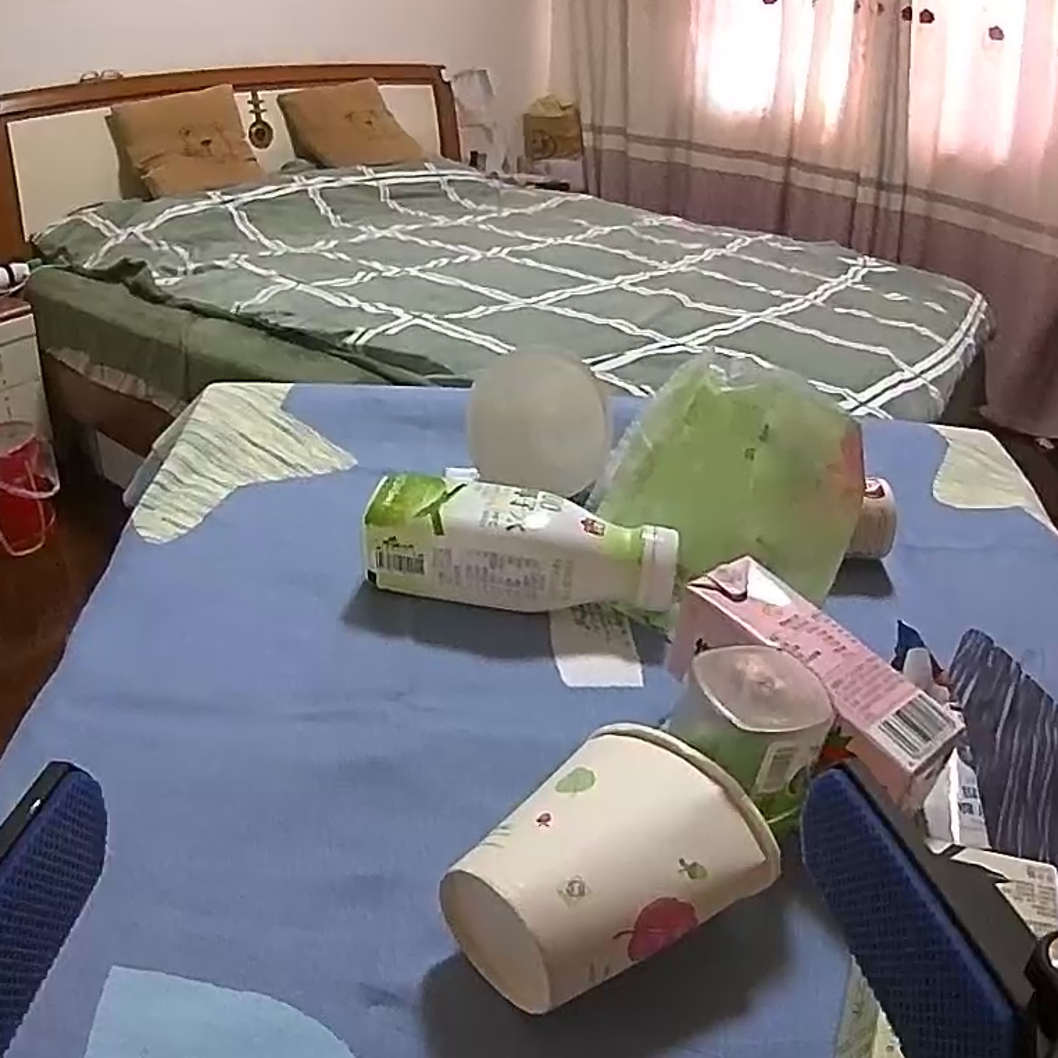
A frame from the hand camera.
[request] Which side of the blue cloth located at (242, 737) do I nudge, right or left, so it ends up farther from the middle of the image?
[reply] right
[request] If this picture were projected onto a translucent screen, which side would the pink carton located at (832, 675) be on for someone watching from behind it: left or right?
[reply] left
